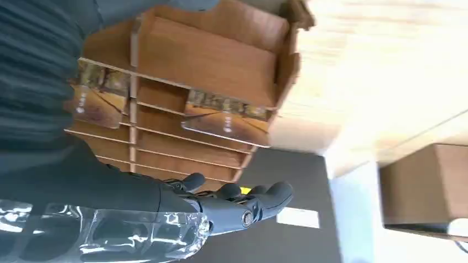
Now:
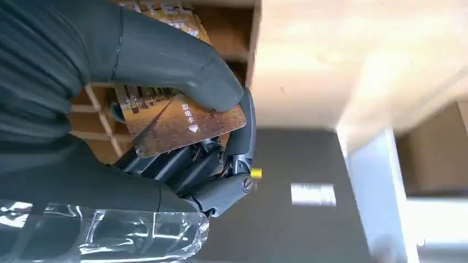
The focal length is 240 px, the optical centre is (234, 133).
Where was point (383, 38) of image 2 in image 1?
[376, 86]
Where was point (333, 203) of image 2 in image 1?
[315, 226]
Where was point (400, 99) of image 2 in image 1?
[385, 136]
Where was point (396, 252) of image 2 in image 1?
out of view
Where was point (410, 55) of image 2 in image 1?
[398, 102]
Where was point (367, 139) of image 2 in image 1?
[352, 166]
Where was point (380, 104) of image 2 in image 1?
[367, 138]
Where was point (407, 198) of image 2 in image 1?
[383, 226]
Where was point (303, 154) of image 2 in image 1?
[293, 176]
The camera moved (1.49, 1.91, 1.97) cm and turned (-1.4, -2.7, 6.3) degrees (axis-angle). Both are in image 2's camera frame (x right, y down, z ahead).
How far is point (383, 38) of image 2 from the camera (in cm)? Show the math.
Same point in image 1: (376, 86)
Lens distortion: small
With the camera's turn undone = (376, 86) rotated by (1.4, 2.7, -6.3) degrees = (386, 62)
Disparity in y = 62 - 38 = 24 px
Pixels from centre = 62 - 133 = -71 px
Depth = (focal length · move down - pixels from centre · move ahead) / disparity = (240 · 1.91 - (-71) · 1.97) / 24 = (458.4 - (-139.87)) / 24 = 598.27 / 24 = 24.9 cm
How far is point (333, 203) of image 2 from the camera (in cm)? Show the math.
Same point in image 1: (315, 226)
Lens distortion: small
With the camera's turn undone = (315, 226) rotated by (1.4, 2.7, -6.3) degrees = (337, 211)
Disparity in y = 211 - 203 = 8 px, too small to triangulate
Estimated depth ≈ 35.9 cm
